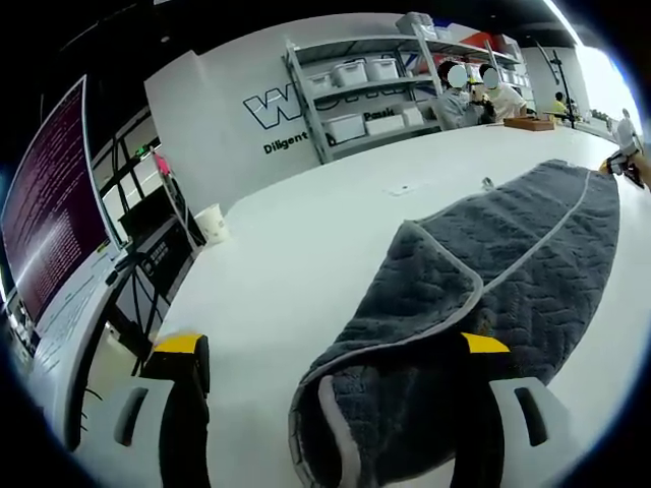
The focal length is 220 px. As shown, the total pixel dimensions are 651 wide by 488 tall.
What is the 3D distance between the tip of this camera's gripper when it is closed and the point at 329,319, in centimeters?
6.7

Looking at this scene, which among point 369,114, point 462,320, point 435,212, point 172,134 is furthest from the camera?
point 369,114

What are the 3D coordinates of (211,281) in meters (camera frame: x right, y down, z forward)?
(-0.204, 0.065, 0.327)

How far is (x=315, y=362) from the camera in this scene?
115mm

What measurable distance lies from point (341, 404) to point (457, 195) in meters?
0.34

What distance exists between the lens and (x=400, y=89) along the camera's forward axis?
88.59 inches

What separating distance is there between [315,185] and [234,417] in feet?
1.95

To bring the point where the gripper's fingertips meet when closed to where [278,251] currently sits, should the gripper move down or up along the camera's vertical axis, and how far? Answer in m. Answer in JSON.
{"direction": "up", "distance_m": 0.038}

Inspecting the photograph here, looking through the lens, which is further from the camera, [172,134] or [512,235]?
[172,134]

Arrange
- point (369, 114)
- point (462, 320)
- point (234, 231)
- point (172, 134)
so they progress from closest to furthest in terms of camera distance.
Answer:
point (462, 320), point (234, 231), point (172, 134), point (369, 114)

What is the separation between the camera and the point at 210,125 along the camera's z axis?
1928 millimetres

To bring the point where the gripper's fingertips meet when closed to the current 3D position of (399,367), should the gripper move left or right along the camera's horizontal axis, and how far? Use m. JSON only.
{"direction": "right", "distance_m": 0.044}

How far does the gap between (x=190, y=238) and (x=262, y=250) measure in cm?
232.5

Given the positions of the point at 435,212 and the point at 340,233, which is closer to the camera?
the point at 435,212

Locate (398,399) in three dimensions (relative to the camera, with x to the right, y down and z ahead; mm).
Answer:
(40, 90, 97)

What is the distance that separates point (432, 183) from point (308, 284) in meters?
0.31

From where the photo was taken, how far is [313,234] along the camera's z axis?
34.5 centimetres

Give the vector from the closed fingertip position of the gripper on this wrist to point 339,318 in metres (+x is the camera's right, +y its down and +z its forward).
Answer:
(0.011, 0.017, 0.061)

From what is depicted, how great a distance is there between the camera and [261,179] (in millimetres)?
2387

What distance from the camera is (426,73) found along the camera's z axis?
1888 millimetres

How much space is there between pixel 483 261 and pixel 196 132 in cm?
273.2

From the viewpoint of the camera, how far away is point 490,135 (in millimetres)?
645

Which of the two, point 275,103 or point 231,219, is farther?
point 275,103

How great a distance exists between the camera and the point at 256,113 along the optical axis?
2064mm

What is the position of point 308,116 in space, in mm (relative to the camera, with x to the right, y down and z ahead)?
(-240, -1455, 2157)

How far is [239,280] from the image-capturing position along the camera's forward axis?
30.0 cm

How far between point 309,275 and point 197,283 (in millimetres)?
236
